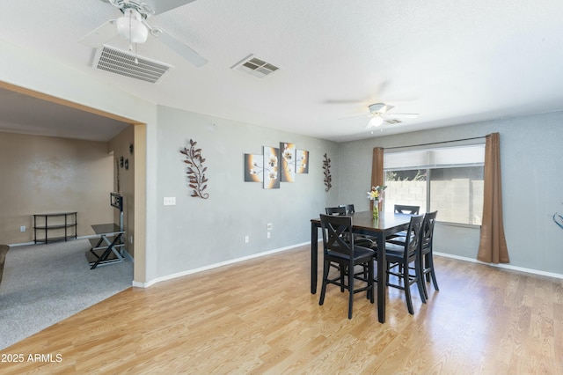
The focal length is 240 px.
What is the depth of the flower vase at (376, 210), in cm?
334.2
